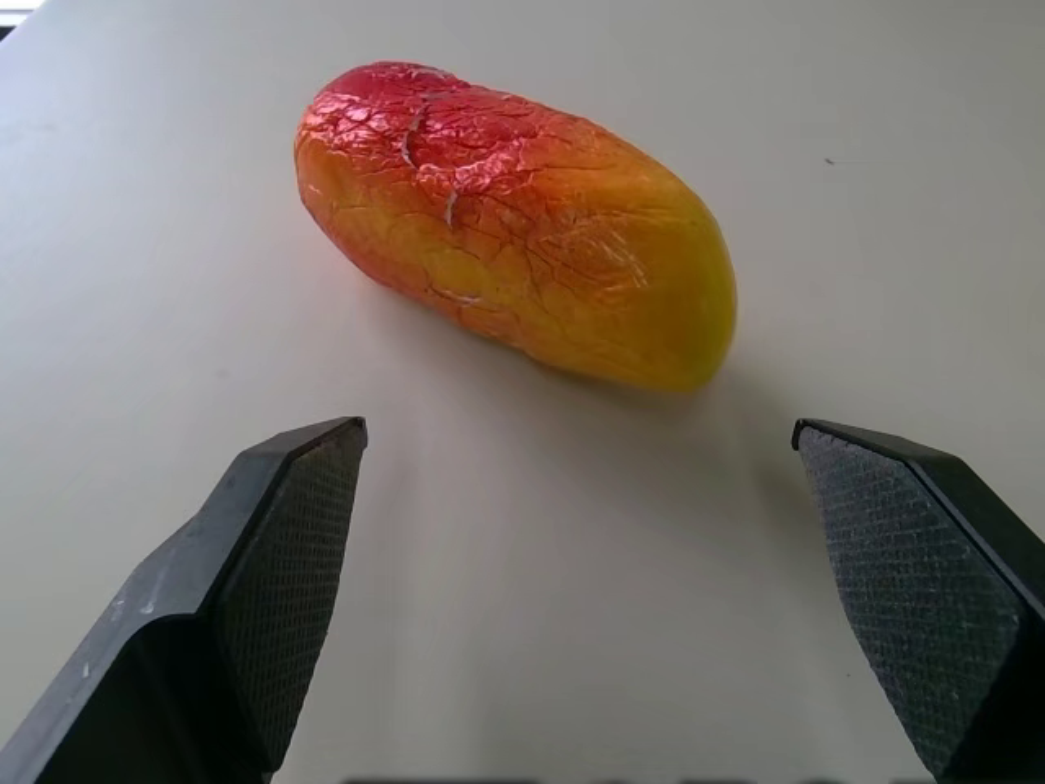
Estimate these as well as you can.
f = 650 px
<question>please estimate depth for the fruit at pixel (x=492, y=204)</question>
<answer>11.7 cm</answer>
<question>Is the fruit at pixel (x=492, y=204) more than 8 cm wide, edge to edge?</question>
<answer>no</answer>
